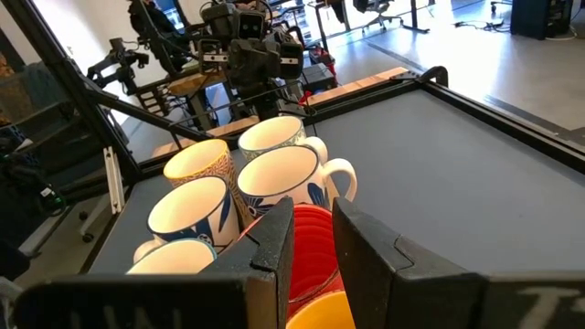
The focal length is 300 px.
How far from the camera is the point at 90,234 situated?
84.70 inches

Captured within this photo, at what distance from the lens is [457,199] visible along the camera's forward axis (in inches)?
15.44

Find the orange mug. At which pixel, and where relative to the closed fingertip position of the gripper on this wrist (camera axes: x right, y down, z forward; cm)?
[319,314], offset (0.5, 7.1, 6.6)

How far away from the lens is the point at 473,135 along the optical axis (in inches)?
19.54

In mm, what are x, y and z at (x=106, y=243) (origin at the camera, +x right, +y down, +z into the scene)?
(-339, 146, 538)

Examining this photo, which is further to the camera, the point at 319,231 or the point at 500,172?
the point at 500,172

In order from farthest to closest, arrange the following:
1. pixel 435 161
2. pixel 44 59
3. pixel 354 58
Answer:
1. pixel 354 58
2. pixel 44 59
3. pixel 435 161

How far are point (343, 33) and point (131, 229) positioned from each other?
500.2 centimetres

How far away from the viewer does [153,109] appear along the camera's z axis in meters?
1.87

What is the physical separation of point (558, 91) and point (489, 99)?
1.301 ft

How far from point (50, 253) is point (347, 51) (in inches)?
161.84

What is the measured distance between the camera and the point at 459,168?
441 mm

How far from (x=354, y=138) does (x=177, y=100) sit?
1.60 meters

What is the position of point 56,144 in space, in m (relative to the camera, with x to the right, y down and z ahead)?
(-1.609, -0.128, 2.004)

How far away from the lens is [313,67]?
109.59 inches

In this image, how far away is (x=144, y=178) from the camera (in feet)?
2.39

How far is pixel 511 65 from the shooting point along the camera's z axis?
2.53 metres

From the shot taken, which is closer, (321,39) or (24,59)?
(24,59)
